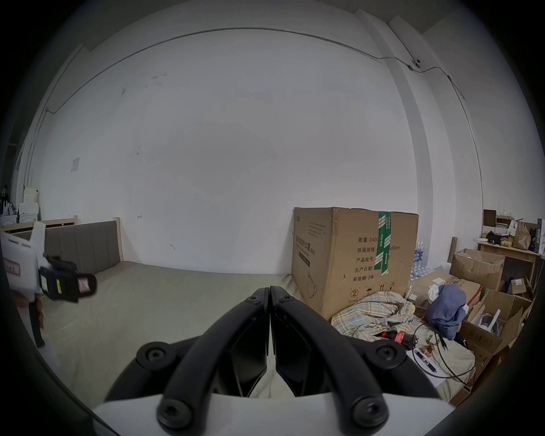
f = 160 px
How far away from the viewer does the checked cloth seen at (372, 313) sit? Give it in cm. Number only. 49.3
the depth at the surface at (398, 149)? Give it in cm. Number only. 122.5
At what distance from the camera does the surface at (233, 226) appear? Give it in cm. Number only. 113.0
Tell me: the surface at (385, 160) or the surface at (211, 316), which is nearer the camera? surface at (211, 316)
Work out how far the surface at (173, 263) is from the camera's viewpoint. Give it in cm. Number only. 109.1
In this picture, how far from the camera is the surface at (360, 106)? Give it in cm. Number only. 115.0
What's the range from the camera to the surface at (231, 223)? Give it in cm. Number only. 112.7
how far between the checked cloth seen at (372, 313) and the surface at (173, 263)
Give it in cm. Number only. 133.0
